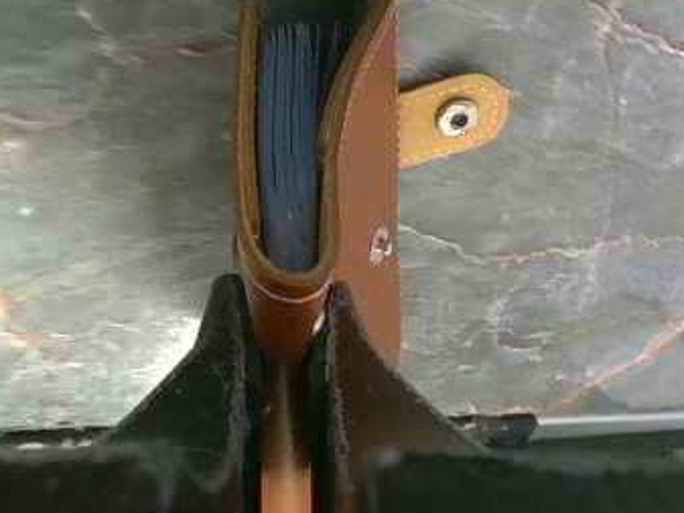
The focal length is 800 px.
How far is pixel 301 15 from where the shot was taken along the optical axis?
6.22 inches

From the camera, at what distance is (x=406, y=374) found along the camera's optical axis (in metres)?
0.251

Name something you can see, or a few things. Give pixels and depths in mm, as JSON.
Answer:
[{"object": "brown card holder", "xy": [364, 151], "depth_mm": 143}]

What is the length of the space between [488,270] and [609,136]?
0.168 ft

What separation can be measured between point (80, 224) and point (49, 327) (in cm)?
2.9

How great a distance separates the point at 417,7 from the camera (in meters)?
0.169

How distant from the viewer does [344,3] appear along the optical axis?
160 mm

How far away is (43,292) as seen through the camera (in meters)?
0.172

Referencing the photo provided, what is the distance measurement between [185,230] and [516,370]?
0.477ft

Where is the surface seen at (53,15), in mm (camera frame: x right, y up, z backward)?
(-51, 43, -136)

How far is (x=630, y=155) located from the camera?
23.4 centimetres

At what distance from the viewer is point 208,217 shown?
0.179 m

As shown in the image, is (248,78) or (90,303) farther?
(90,303)

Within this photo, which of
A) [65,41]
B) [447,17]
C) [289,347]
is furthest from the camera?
[447,17]

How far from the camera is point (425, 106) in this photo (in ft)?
0.605

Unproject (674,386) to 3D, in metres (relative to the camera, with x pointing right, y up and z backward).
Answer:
(0.140, -0.054, -0.346)

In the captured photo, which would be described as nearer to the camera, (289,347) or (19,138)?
(289,347)

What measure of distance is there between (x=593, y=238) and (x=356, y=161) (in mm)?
135
